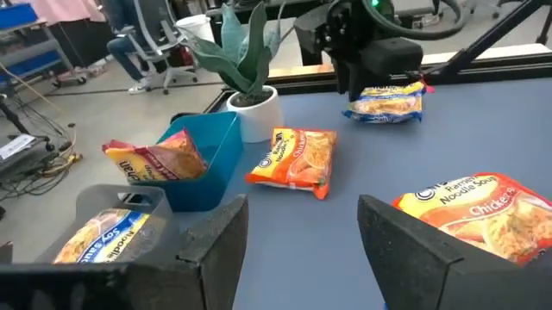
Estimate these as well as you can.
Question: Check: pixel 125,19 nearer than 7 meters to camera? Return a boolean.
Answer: true

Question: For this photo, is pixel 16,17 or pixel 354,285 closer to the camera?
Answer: pixel 354,285

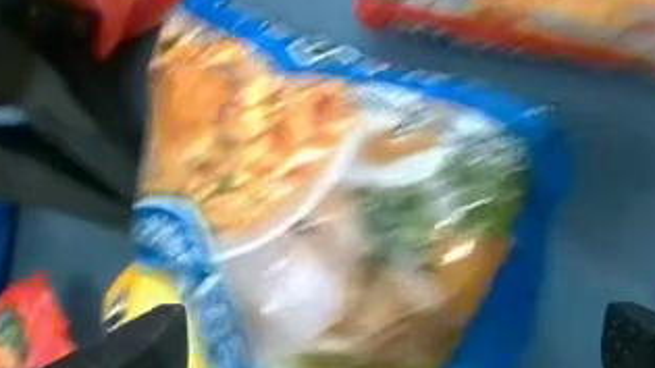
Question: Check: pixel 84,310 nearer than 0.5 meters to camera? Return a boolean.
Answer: true

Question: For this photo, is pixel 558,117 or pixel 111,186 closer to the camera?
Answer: pixel 558,117

